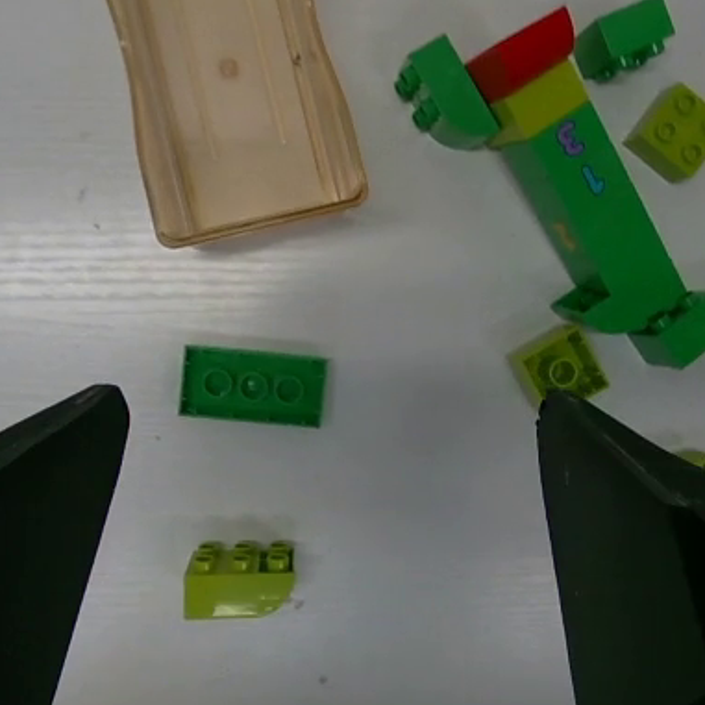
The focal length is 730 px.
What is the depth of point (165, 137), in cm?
32.8
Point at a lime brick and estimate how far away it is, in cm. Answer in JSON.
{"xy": [681, 128], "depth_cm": 32.9}
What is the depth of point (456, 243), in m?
0.34
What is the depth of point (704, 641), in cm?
7.2
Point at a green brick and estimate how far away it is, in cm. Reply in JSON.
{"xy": [228, 383], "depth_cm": 32.3}
